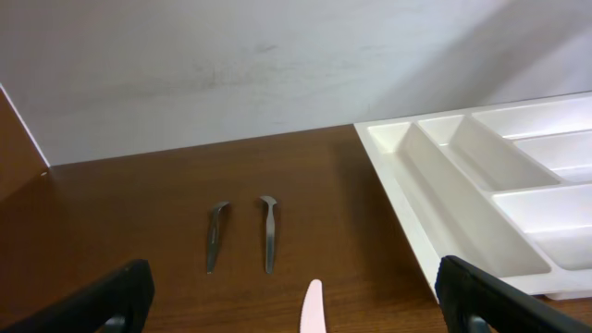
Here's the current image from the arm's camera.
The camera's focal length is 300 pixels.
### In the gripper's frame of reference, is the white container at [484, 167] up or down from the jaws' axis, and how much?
down by 10.9 cm

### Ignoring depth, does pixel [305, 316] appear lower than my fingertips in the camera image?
yes

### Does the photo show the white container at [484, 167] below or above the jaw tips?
above

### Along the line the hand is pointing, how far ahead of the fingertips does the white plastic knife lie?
11.1 cm

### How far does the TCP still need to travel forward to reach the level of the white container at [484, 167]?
29.8 cm

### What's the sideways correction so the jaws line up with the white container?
right by 25.7 cm

